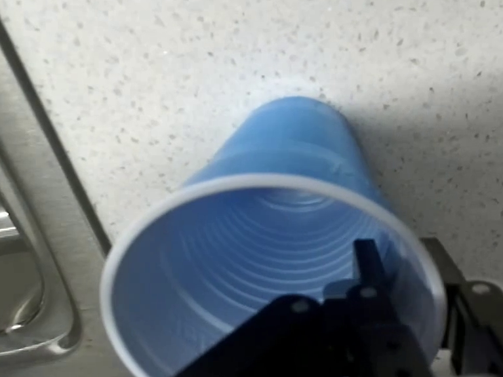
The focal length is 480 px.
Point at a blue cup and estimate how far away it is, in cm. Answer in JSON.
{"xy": [244, 239], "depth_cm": 20.8}
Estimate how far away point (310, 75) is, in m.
0.213
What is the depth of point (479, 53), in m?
0.205
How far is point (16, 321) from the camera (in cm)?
31.3
